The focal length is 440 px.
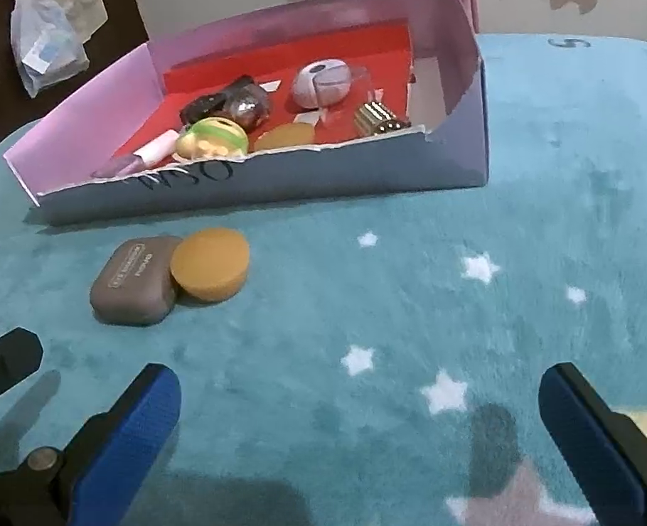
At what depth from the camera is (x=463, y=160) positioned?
0.643ft

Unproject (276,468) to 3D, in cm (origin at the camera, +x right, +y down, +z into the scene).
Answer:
(-1.7, 6.8, 13.3)

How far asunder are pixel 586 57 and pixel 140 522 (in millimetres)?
440

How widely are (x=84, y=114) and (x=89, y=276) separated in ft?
0.58

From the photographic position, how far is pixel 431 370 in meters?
0.15

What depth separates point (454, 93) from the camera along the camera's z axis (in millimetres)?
288

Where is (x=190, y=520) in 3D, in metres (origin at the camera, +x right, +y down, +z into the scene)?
(-0.046, 0.087, 0.124)

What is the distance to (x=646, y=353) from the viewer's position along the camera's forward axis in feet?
0.40

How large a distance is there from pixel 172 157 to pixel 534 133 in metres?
0.26

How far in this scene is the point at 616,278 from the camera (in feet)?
0.49

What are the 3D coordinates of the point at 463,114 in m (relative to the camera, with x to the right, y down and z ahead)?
(0.061, -0.065, 0.178)

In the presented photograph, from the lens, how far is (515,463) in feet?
0.37

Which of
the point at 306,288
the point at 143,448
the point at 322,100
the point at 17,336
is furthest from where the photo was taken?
the point at 322,100

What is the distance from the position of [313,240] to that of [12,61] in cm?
106.6

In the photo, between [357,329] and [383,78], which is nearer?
[357,329]

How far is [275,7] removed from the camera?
352 millimetres

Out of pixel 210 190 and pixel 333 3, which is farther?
pixel 333 3

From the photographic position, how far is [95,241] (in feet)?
0.85

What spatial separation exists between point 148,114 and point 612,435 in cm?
44.6

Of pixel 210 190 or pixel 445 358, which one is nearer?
pixel 445 358

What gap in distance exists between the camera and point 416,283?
0.575 feet

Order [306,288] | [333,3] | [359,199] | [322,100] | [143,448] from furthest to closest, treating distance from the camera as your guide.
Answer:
[333,3]
[322,100]
[359,199]
[306,288]
[143,448]

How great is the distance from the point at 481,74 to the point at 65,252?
0.27m
